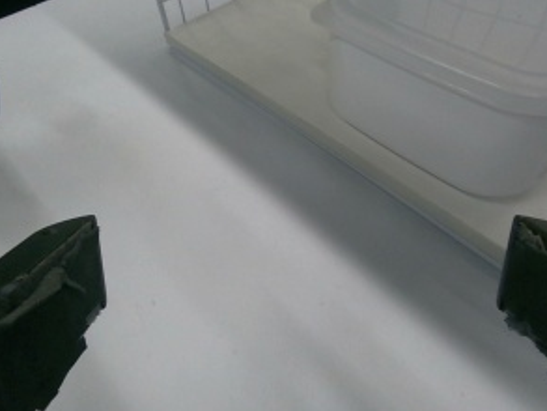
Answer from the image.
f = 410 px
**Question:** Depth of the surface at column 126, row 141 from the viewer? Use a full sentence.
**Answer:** The distance from the camera to the surface at column 126, row 141 is 0.259 meters.

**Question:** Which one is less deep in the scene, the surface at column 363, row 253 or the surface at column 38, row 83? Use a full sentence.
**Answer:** Out of the surface at column 363, row 253 and the surface at column 38, row 83, closest to the camera is the surface at column 363, row 253.

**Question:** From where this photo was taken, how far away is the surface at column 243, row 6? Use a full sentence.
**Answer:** The surface at column 243, row 6 is at a depth of 0.325 meters.

